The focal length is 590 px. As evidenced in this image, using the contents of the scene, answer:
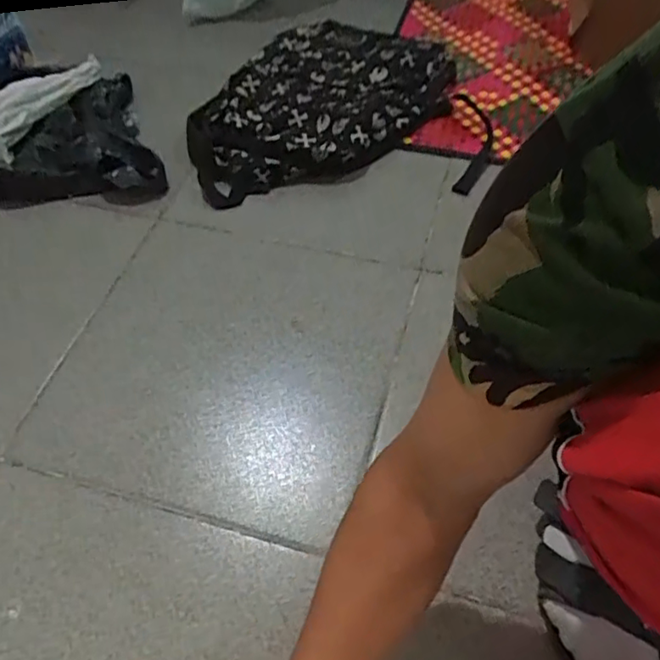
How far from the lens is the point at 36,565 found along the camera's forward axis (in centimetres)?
57.7

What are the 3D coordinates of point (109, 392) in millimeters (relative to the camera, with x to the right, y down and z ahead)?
(-255, 72, 682)

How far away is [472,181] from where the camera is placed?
34.60 inches

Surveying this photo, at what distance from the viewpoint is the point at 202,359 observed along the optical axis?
711 mm

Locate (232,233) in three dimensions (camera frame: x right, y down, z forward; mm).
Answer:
(-134, -133, 812)

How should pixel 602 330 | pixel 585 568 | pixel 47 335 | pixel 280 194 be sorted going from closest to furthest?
pixel 602 330, pixel 585 568, pixel 47 335, pixel 280 194

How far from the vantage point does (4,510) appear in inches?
24.00

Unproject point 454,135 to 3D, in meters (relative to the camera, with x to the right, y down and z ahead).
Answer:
(0.201, -0.314, 0.950)

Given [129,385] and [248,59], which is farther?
[248,59]

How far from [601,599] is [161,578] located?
401 mm

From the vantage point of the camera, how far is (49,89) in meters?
1.022

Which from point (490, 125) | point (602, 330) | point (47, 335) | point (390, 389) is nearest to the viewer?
point (602, 330)

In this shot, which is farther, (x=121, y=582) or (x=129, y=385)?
(x=129, y=385)

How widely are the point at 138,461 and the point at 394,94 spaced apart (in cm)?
67.7

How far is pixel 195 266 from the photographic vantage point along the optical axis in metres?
0.786

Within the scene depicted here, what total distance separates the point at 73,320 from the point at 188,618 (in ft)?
1.364

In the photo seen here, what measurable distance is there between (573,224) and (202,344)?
1.817 ft

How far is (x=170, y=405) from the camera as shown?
26.44 inches

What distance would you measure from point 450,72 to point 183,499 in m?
0.821

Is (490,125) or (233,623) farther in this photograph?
(490,125)

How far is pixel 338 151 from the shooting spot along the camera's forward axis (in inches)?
34.57

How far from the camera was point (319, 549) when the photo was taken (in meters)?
0.581

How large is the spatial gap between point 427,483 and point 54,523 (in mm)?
417
